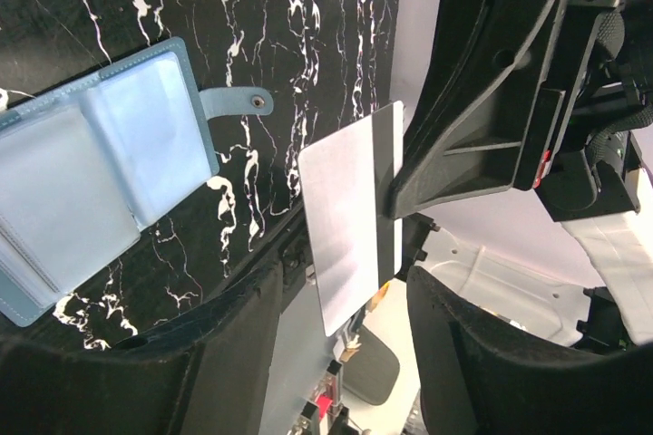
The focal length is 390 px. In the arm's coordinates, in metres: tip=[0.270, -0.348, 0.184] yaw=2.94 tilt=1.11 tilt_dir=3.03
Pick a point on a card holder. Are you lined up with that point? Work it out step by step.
Card holder: pixel (94, 156)
Spot straight below the gripper: (336, 265)
Error right in the picture: about 0.012 m, after correcting for the viewing angle (in raw pixels, the point is left of the landing spot)
Error up in the picture: about -0.007 m, after correcting for the viewing angle (in raw pixels, the point is above the landing spot)
Picture right, in the arm's axes = (cos(yaw), sin(yaw)) = (cos(2.94), sin(2.94)) = (-0.980, 0.200)
Picture up, in the arm's axes = (-sin(yaw), cos(yaw)) = (-0.200, -0.980)
Move = error right * picture right + error up * picture up = 0.012 * (-0.980, 0.200) + (-0.007) * (-0.200, -0.980) = (-0.010, 0.009) m
New position = tip + move = (0.270, -0.348) + (-0.010, 0.009) = (0.260, -0.339) m
Length of the move = sqrt((-0.010)^2 + 0.009^2) = 0.013 m
Lined up (within 0.02 m)? 0.013 < 0.02, so yes
